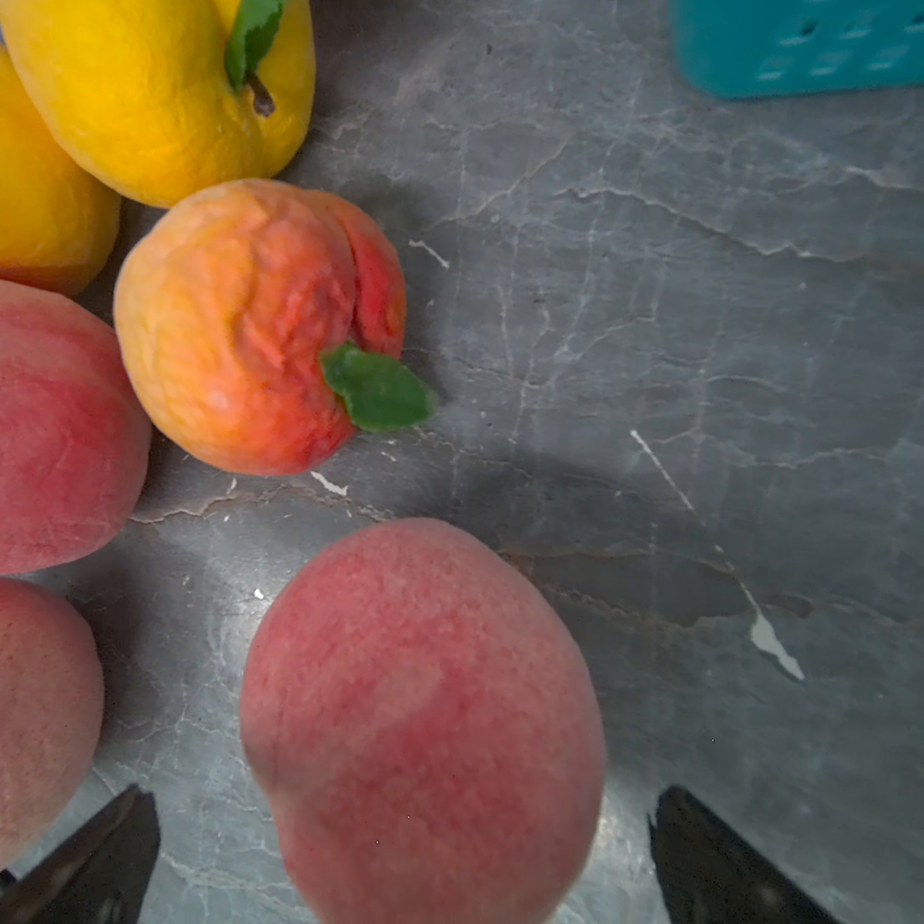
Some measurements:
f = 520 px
- the basket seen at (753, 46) horizontal side vs hand: right
- end effector to the basket axial: 76 mm
- EE-frame vertical error the basket: up by 113 mm
- measured fingertip distance to the peach seen at (424, 742): 18 mm
